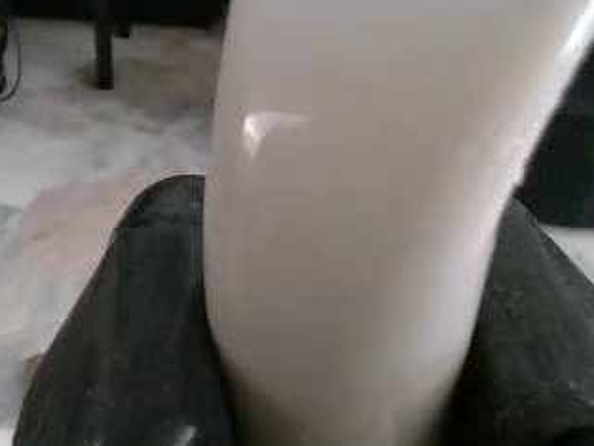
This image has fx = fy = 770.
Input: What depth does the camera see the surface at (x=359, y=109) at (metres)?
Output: 0.091 metres
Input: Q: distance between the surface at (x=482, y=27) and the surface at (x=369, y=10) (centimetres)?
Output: 1.3 centimetres
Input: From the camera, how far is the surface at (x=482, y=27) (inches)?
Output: 3.4 inches
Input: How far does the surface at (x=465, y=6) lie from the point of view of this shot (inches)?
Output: 3.4 inches
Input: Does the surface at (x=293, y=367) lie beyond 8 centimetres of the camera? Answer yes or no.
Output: no
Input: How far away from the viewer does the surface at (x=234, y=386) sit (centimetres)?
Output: 6.4 centimetres
